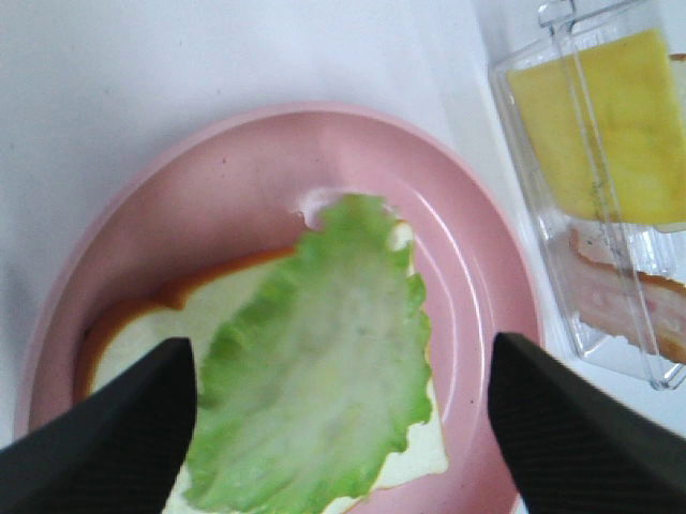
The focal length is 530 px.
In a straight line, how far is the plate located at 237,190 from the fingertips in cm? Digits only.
9.6

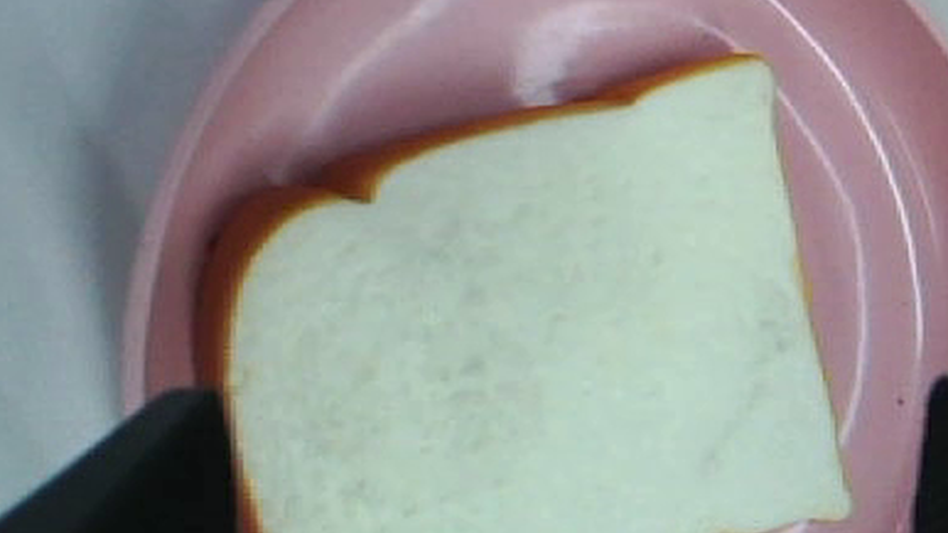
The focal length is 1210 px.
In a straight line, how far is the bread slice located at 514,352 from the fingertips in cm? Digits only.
11.8

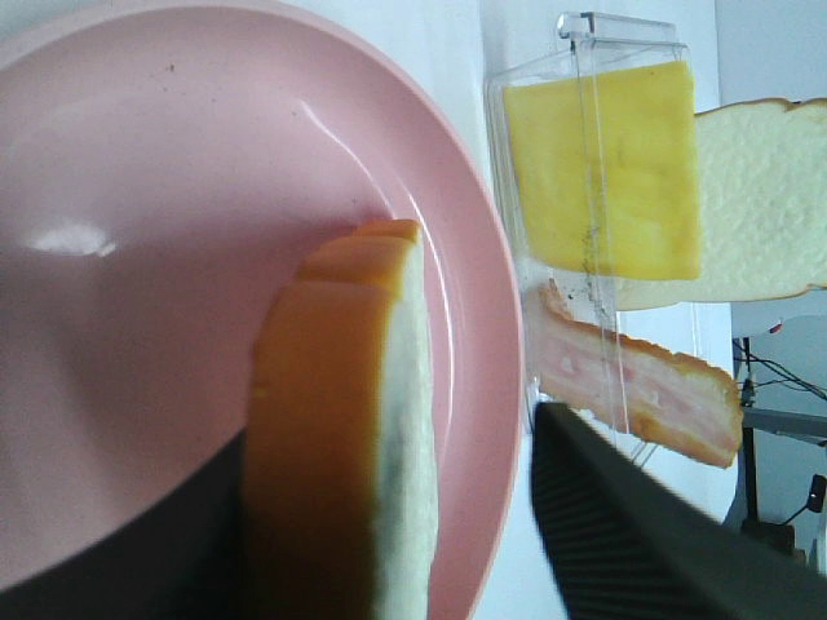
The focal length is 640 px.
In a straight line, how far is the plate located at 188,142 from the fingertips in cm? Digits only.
9.5

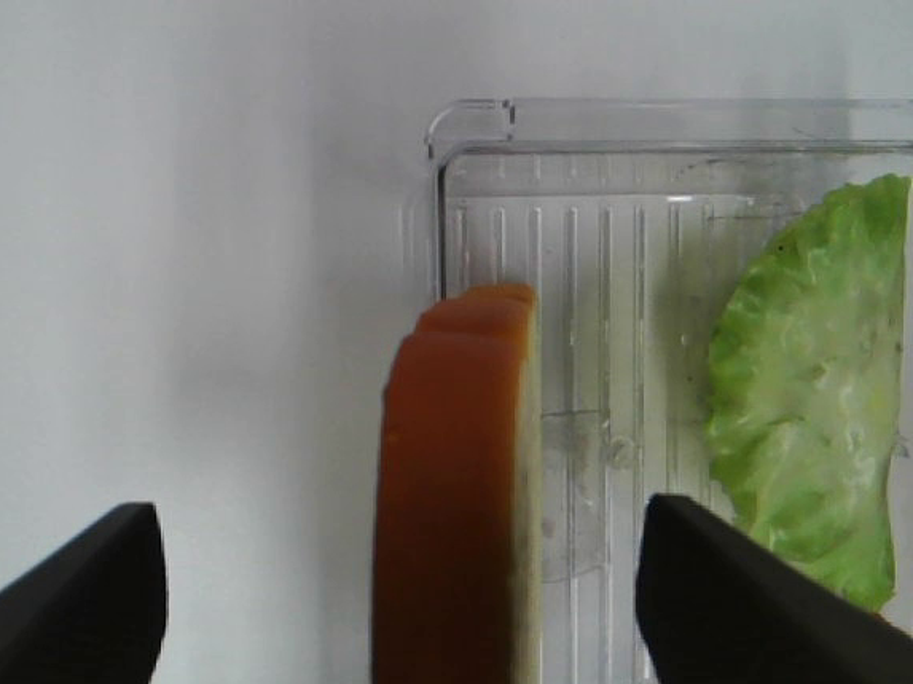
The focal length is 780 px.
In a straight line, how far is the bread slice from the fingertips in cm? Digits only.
2.0

